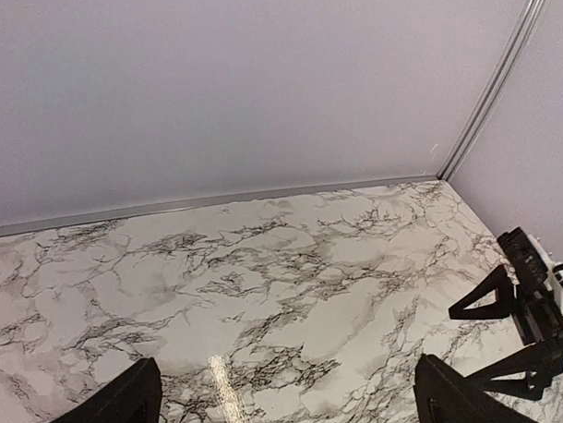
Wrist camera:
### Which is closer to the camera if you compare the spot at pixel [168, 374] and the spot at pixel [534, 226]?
spot at pixel [168, 374]

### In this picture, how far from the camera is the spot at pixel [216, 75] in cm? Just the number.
41.6

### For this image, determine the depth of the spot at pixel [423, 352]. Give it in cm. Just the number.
40.9

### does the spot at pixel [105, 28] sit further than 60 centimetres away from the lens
no

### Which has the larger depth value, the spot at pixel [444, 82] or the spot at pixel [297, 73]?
spot at pixel [444, 82]

